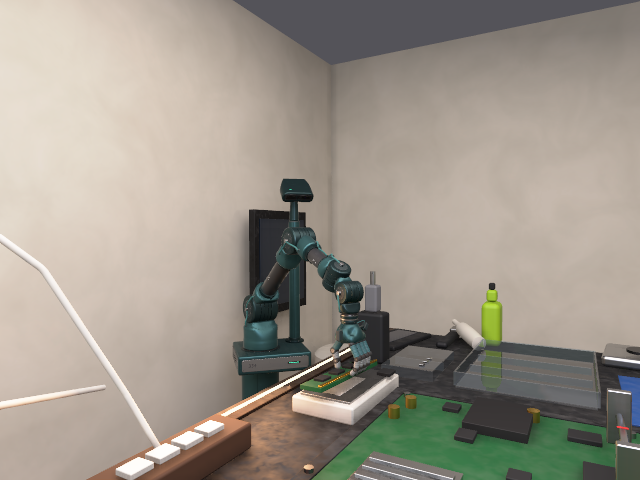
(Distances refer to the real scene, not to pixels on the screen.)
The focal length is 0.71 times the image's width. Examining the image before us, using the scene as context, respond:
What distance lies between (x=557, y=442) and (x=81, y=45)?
207.8 centimetres

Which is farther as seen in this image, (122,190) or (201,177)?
(201,177)

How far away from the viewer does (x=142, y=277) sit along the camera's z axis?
6.590 feet

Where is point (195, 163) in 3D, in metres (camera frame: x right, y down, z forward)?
(-0.619, -0.381, 2.281)

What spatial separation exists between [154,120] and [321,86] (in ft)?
5.37

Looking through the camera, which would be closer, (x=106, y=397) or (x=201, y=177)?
(x=106, y=397)

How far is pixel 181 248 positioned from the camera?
2204 mm

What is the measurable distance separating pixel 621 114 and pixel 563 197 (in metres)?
0.54

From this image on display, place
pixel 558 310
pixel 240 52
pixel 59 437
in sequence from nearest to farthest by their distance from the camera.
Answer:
pixel 59 437
pixel 240 52
pixel 558 310

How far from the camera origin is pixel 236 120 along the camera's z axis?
8.370 feet

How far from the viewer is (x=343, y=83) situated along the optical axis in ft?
11.37

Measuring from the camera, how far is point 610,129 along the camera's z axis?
2.63 meters

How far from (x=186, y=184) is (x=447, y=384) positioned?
1480mm

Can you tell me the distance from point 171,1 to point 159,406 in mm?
1875

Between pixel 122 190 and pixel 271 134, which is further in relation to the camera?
pixel 271 134

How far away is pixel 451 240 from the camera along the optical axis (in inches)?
121.66

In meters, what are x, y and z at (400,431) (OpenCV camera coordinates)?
(0.226, 0.537, 1.285)

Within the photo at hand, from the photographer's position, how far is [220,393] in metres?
2.45

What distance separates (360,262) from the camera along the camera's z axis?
3425mm

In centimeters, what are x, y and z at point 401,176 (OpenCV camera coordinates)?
(57.8, -45.1, 325.4)

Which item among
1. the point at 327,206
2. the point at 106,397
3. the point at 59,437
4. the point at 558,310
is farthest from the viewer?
the point at 327,206

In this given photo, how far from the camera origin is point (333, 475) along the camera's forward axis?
41.58 inches

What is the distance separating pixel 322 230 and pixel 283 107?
94.2 centimetres
